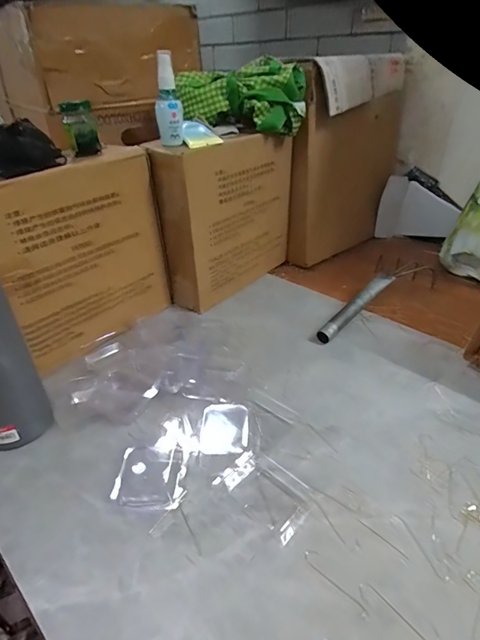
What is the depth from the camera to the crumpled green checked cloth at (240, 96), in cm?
67.2
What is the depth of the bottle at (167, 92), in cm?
57.0
